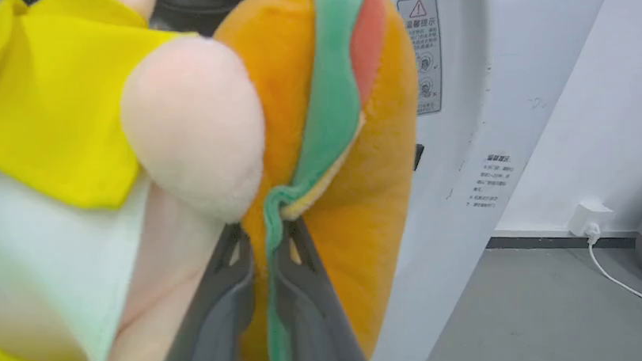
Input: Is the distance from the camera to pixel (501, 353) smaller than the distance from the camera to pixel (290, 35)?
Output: no
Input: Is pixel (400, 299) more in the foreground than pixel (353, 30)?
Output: no
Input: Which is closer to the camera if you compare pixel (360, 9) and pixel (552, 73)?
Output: pixel (360, 9)
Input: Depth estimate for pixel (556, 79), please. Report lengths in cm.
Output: 29.6 centimeters
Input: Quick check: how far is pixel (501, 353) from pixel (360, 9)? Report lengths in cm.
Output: 90.2 centimeters
